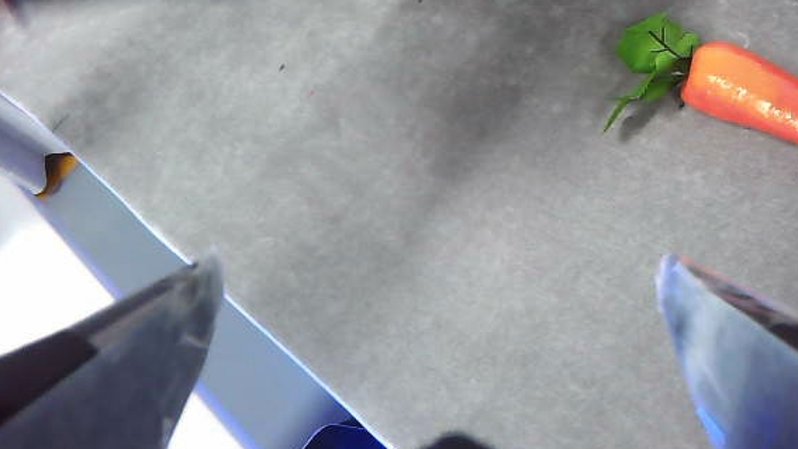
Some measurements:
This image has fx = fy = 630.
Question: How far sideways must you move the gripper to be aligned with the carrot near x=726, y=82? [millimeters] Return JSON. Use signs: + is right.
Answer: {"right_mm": 153}

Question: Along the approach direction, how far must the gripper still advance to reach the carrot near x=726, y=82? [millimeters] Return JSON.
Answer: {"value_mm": 220}

